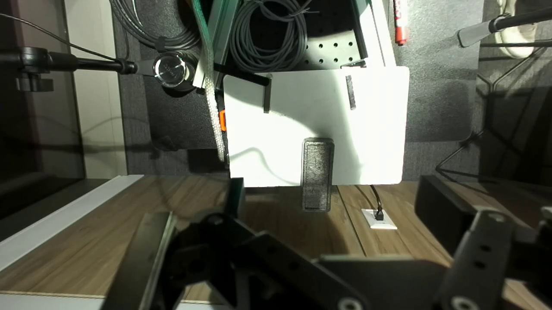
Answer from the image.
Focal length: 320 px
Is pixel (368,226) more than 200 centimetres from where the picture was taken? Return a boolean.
False
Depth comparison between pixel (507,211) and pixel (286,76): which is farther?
Pixel (507,211).
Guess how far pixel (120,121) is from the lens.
150.9 centimetres.
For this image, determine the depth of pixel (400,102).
52.6 centimetres.
